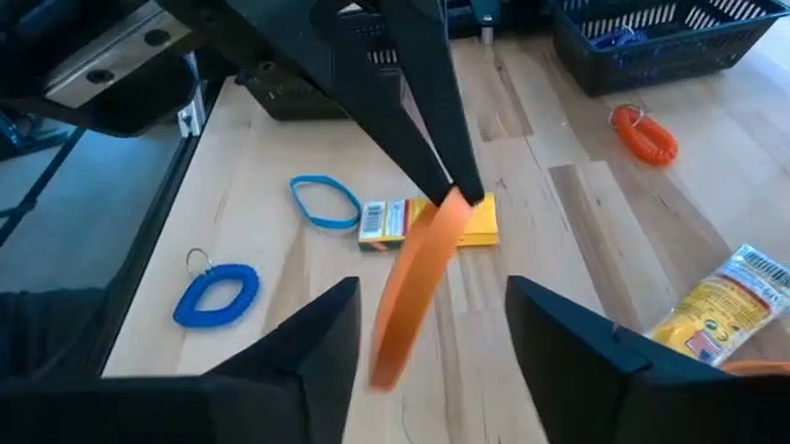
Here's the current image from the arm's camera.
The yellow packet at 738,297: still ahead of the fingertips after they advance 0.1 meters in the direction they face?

nope

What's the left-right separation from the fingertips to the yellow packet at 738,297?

16.4 centimeters to the right or so.

